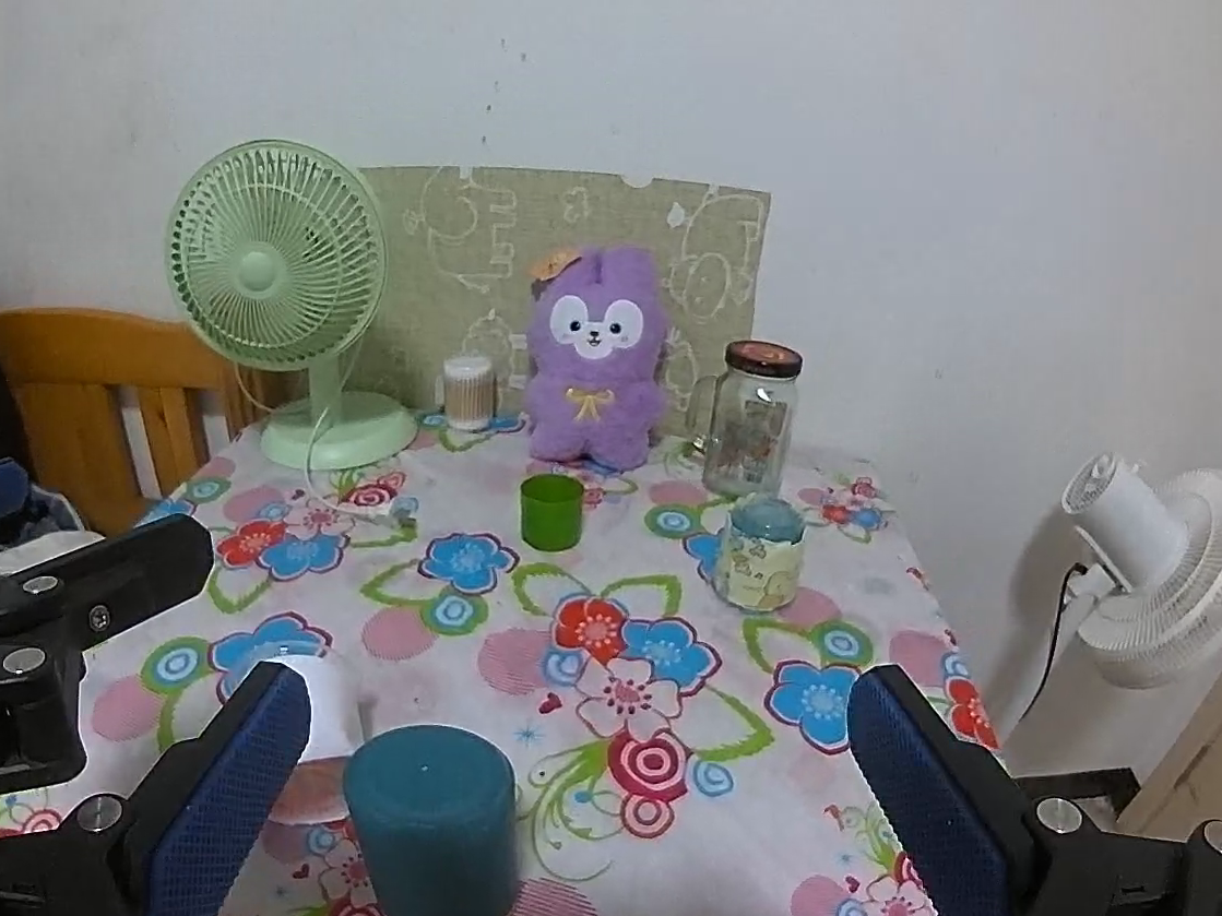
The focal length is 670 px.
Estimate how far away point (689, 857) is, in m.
0.299
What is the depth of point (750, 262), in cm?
66.4
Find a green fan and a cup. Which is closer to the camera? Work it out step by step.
Green fan: pixel (275, 250), depth ≈ 49.7 cm
Cup: pixel (548, 497), depth ≈ 55.5 cm
Comparison: 49.7 < 55.5
Answer: green fan
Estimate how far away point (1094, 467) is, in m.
0.599
